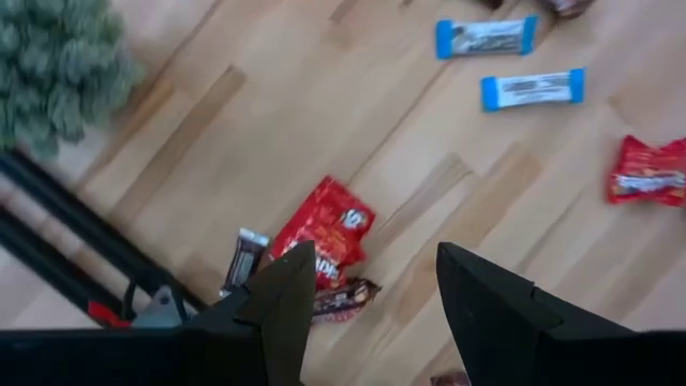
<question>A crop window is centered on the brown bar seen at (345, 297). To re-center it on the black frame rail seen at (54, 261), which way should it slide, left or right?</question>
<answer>Left</answer>
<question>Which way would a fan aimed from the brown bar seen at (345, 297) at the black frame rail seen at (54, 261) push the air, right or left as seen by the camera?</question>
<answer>Left</answer>
